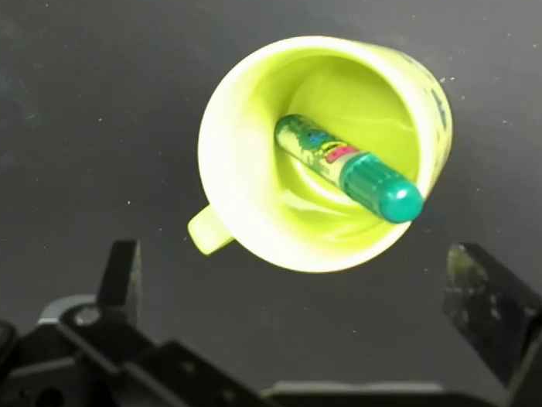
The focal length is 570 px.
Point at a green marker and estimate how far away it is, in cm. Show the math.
Location: (349, 167)
Edge pixels: (335, 186), (360, 151)
Apparent span = √((360 − 335)² + (186 − 151)²) = 43 px
Physical span ≈ 1.6 cm
Distance from the camera = focal length × physical span ÷ apparent span = 570 × 1.6 ÷ 43 = 21.2 cm
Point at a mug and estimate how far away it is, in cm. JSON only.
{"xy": [352, 83], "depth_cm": 28.6}
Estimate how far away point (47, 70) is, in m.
0.383
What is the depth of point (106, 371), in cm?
9.8
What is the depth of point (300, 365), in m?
0.339
